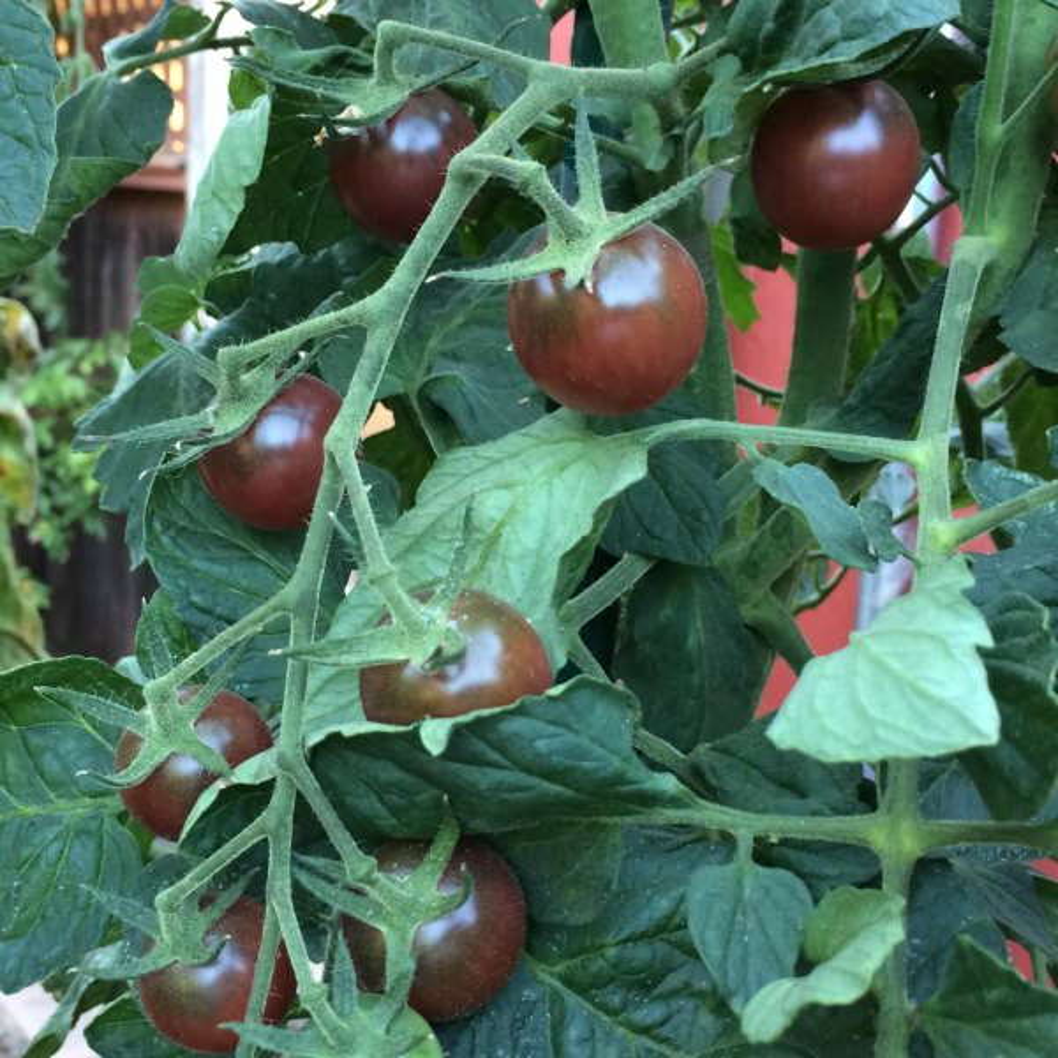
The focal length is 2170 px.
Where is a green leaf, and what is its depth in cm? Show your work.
Position in the image: (499, 769)
Edge pixels: (323, 787), (669, 776)
Size in pixels = sqrt((669 - 323)^2 + (787 - 776)^2) = 346 px
Physical size: about 5.0 cm
Distance = focal length * physical size / size in pixels = 2170 * 5.0 / 346 = 31.4 cm
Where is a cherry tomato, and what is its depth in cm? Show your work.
Position in the image: (612, 325)
Edge pixels: (526, 369), (700, 281)
Size in pixels = sqrt((700 - 526)^2 + (369 - 281)^2) = 195 px
Physical size: about 3.0 cm
Distance = focal length * physical size / size in pixels = 2170 * 3.0 / 195 = 33.4 cm
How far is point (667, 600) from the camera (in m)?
0.426
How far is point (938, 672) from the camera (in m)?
0.275
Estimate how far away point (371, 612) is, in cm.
34.0
